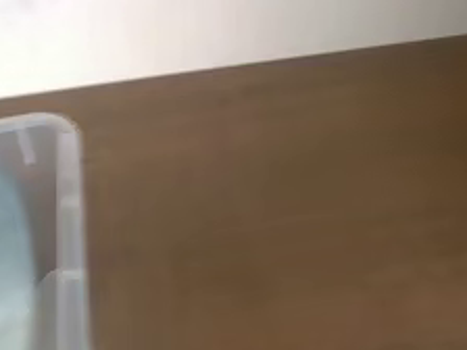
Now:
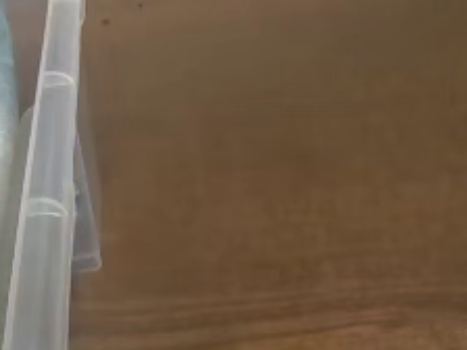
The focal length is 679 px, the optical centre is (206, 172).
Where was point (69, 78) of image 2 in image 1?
[78, 272]
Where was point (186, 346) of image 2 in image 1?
out of view
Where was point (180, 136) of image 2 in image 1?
[150, 264]
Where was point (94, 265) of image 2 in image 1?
out of view
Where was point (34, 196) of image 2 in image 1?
out of view
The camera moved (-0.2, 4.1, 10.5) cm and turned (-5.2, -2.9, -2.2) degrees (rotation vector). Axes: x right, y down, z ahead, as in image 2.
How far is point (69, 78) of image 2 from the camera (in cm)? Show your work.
Match in image 1: (78, 272)
Lens distortion: small
Corrected for the turn = (78, 272) rotated by (5.2, 2.9, 2.2) degrees = (112, 205)
Parallax in y = 205 - 78 = 127 px
Pixels from centre = 205 - 172 = 33 px
Depth = (focal length * move down - pixels from centre * move ahead) / parallax = (679 * 4.1 - 33 * 10.5) / 127 = (2783.9 - 346.5) / 127 = 2437.4 / 127 = 19.2 cm
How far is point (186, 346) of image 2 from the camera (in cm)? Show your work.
Match in image 1: out of view, so can't triangulate
Estimated depth: about 28.1 cm
